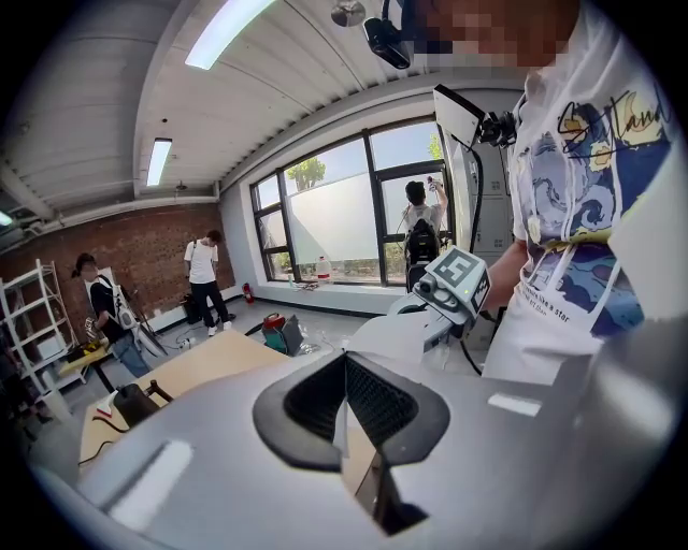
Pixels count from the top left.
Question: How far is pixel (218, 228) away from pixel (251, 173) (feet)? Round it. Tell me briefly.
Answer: 6 feet

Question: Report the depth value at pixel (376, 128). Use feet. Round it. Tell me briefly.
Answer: 6 feet or so.

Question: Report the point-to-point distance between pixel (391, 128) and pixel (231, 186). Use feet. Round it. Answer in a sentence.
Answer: My estimate is 11 feet.

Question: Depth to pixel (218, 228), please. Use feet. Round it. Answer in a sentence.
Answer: It's about 11 feet away.

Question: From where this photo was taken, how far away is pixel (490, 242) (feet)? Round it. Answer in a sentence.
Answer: That's 3 feet.

